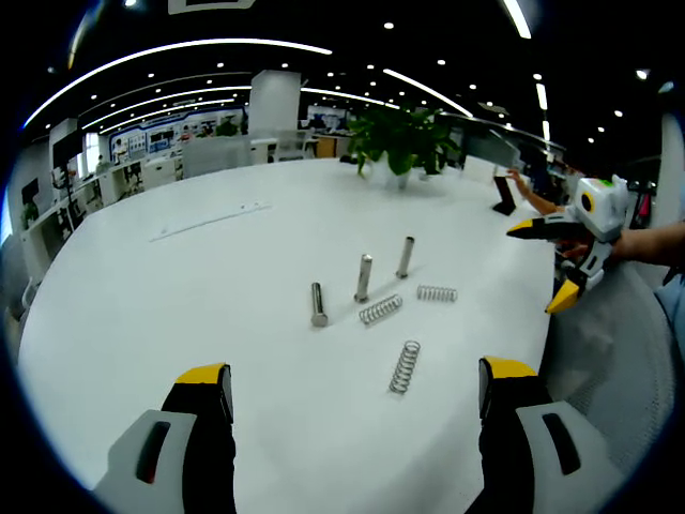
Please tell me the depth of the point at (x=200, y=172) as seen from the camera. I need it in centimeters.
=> ~103.0 centimeters
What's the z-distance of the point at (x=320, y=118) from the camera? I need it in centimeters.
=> ~531.8 centimeters
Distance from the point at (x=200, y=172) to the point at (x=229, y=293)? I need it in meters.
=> ~1.198 meters
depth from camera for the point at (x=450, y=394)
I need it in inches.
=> ~6.5 inches
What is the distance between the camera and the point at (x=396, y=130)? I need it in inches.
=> ~22.0 inches
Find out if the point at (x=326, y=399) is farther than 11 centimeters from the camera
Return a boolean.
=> true
